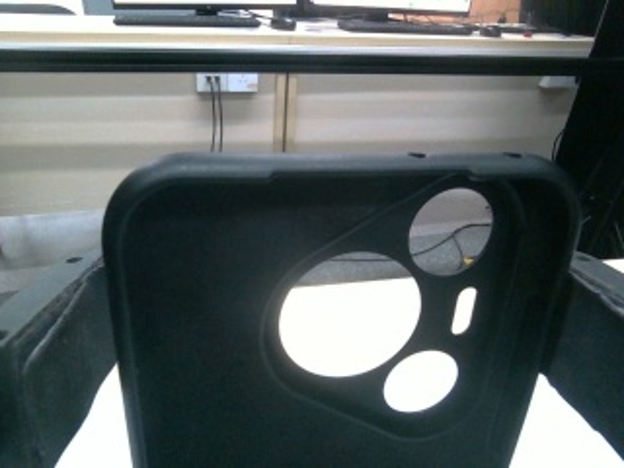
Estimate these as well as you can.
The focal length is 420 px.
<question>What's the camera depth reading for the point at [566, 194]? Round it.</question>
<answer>3 in.</answer>
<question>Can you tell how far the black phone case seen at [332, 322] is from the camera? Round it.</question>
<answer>11 in.</answer>
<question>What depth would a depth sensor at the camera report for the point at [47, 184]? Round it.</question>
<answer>45 in.</answer>
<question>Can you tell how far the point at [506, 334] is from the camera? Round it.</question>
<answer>3 in.</answer>
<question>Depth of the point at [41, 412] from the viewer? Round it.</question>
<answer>2 in.</answer>
